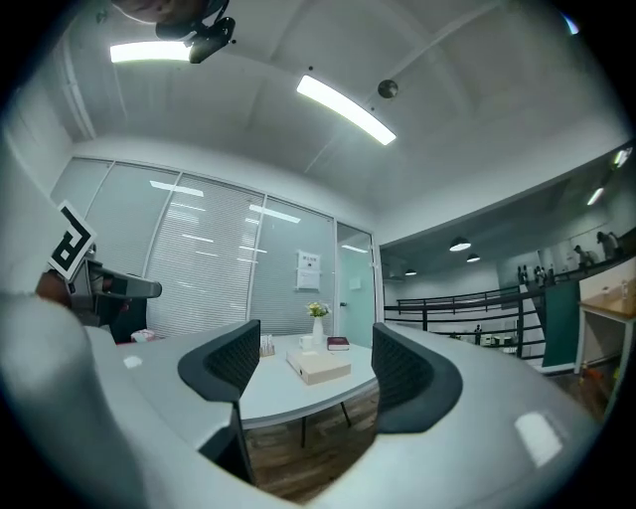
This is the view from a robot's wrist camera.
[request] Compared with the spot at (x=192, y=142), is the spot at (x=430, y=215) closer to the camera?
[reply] No.
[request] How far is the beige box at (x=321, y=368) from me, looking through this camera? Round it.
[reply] 0.6m.
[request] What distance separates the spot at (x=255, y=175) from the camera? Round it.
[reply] 1.8m.
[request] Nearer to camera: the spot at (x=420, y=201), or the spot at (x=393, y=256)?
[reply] The spot at (x=420, y=201).
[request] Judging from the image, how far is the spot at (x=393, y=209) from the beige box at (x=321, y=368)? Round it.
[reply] 2.7m.
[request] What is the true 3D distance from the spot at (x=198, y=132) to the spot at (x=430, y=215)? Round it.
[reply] 3.5m.
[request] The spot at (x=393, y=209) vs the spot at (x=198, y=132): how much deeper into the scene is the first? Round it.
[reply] 1.1m.
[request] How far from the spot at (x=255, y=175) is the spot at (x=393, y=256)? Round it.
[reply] 5.1m.
